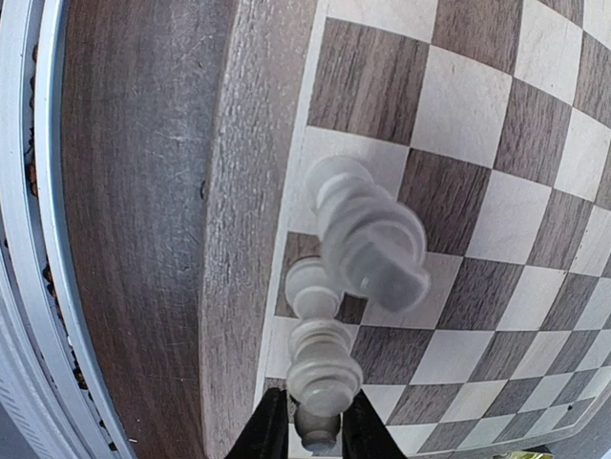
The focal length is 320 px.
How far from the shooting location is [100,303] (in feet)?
0.42

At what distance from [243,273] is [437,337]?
0.08 metres

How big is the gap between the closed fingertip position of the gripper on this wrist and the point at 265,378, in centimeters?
3.0

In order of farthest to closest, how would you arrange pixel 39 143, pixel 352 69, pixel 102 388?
pixel 102 388, pixel 39 143, pixel 352 69

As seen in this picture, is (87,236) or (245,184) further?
(87,236)

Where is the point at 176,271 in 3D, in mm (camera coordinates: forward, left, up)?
(124, 55, -18)

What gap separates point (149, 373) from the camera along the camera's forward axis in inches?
5.71

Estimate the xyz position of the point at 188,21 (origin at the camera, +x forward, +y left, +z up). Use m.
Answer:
(0.091, 0.042, 0.070)

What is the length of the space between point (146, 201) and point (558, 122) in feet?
0.50

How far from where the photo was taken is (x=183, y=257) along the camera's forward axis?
0.400ft

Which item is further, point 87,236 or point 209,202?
point 87,236

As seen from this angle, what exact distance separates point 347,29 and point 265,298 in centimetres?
8.4

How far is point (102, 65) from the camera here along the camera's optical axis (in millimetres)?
93

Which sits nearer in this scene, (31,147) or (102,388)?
(31,147)

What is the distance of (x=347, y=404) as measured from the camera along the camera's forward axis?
0.06 m

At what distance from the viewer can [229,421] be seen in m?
0.13

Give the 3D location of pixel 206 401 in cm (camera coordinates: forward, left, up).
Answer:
(12.0, 4.4, -7.4)

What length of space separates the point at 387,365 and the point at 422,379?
0.02m

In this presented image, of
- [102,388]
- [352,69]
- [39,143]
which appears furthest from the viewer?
[102,388]

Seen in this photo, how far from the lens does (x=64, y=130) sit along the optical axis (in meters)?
0.10

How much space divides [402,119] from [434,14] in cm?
3.3

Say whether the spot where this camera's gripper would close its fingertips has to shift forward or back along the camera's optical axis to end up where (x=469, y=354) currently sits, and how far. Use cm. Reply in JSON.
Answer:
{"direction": "forward", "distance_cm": 2.5}

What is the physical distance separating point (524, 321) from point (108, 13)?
0.677 ft

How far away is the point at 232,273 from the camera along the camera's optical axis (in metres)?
0.10

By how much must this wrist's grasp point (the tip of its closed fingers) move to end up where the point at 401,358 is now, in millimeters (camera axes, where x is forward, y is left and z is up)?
(23, -34, 4)

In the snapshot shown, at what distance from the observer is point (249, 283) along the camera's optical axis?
0.10m

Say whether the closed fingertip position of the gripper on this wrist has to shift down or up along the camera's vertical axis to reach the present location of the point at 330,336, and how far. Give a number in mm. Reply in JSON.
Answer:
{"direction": "up", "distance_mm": 31}
